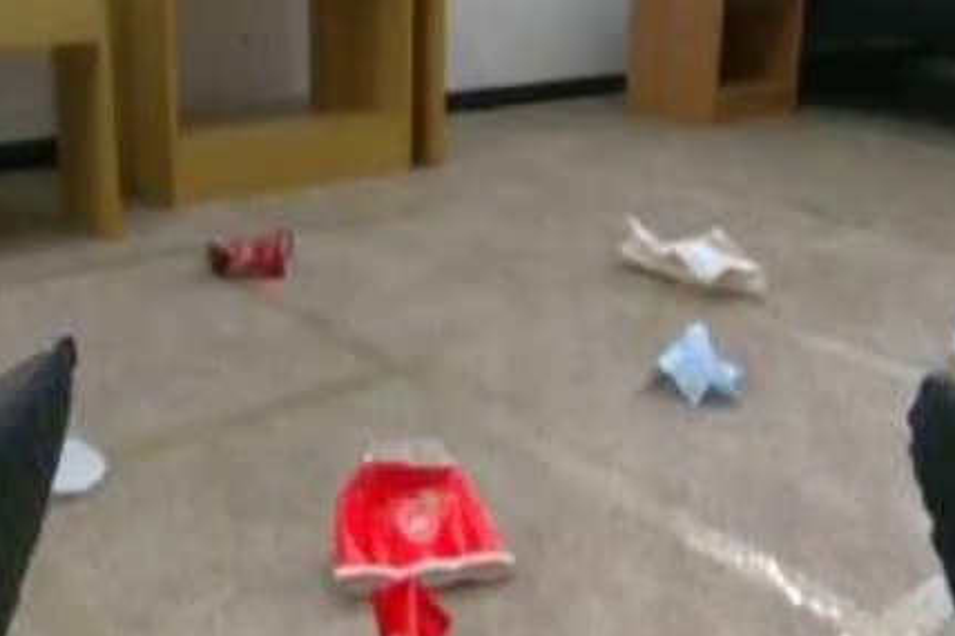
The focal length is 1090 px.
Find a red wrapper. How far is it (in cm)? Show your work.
Location: (242, 255)
Endpoints: (211, 264), (293, 251)
Size in the image = sqrt((293 - 211)^2 + (264 - 251)^2) = 83 px
Actual size: about 13.1 cm
Depth = focal length * actual size / size in the image = 1090 * 13.1 / 83 = 172.0 cm
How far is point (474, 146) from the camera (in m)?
2.664
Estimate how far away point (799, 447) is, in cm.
123.2
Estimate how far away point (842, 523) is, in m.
1.079
